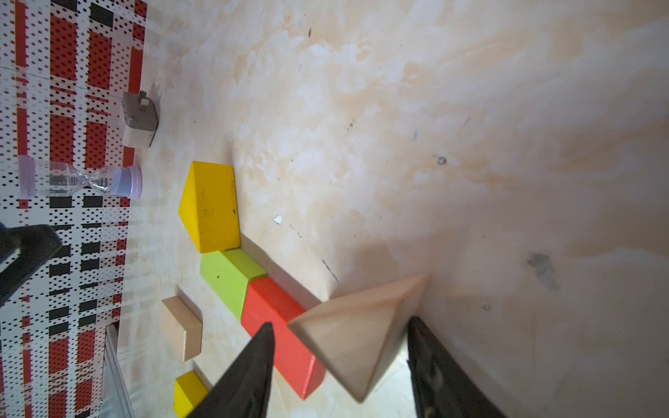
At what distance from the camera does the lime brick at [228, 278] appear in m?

The depth is 0.155 metres.

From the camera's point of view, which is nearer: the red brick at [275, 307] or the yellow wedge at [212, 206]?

Going with the red brick.

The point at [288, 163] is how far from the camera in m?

It's roughly 0.141 metres from the lens.

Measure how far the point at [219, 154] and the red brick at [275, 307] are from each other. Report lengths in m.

Just about 0.126 metres.

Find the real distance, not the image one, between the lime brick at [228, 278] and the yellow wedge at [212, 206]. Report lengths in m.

About 0.046 metres apart.

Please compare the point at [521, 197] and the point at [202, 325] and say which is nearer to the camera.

Closer: the point at [521, 197]

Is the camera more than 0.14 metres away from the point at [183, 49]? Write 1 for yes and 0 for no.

1

